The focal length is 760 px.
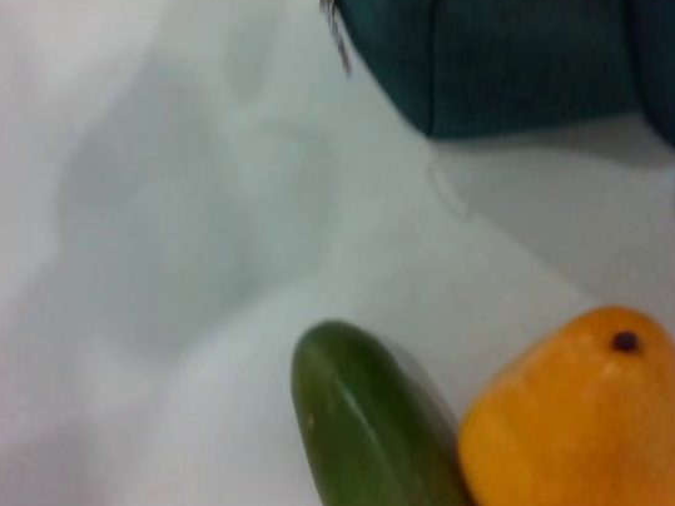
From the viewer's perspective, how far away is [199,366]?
0.301m

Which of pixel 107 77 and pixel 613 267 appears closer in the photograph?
pixel 613 267

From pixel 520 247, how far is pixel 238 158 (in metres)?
0.132

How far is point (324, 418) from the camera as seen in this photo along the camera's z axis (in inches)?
9.30

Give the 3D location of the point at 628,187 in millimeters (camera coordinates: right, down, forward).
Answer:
(102, -23, 270)

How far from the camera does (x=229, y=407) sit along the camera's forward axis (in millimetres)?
290

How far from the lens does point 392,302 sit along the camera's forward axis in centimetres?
28.1

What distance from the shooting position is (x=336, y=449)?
0.231 m

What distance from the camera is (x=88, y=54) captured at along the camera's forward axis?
40.1 cm

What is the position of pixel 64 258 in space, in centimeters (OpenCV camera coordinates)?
(-12.4, 0.3, 34.4)

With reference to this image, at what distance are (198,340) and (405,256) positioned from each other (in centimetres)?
9.0

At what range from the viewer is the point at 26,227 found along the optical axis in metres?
0.359

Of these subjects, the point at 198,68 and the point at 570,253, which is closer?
the point at 570,253

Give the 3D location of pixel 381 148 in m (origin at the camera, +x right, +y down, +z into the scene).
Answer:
(0.018, -0.043, 0.310)

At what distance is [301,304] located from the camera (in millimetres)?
295

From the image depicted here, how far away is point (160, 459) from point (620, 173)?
0.658 ft

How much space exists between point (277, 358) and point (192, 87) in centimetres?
14.8

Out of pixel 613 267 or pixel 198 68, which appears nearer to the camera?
pixel 613 267

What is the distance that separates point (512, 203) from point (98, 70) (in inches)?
9.14

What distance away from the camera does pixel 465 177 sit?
0.955 ft

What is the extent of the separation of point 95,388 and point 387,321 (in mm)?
127
